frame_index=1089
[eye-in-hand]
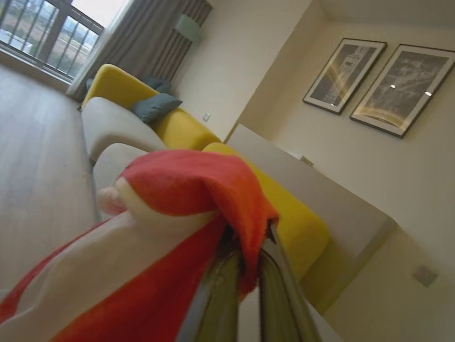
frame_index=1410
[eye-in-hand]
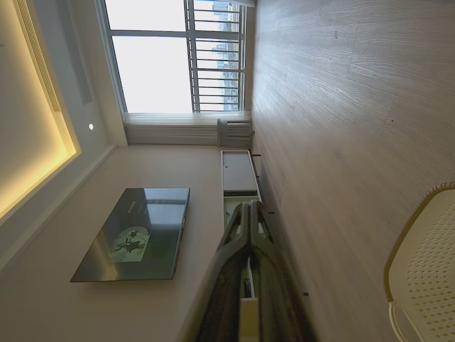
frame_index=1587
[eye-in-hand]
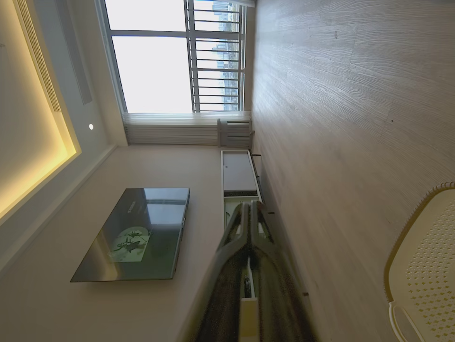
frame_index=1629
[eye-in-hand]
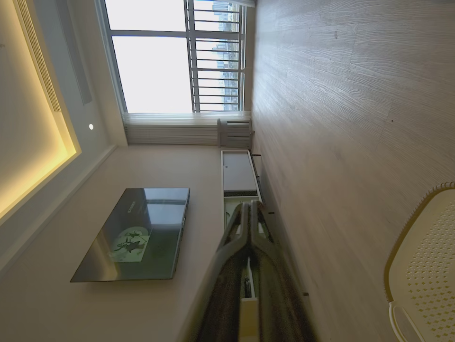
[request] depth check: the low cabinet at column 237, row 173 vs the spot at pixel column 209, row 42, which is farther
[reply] the spot at pixel column 209, row 42
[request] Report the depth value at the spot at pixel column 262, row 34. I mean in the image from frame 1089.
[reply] 215 cm
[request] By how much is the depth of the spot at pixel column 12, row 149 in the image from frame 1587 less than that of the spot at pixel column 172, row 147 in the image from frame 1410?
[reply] 140 cm
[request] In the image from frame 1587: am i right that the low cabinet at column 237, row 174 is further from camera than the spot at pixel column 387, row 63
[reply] yes
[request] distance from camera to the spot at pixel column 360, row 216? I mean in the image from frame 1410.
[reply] 80 cm
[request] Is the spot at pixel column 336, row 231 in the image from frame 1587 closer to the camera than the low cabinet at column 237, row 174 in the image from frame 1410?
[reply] yes
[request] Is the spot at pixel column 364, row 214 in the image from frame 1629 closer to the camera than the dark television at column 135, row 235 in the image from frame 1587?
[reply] yes
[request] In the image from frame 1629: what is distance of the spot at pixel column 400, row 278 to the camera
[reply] 42 cm
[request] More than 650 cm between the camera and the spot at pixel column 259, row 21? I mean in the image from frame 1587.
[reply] no
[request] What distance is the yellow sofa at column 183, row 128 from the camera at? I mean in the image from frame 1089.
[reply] 201 cm
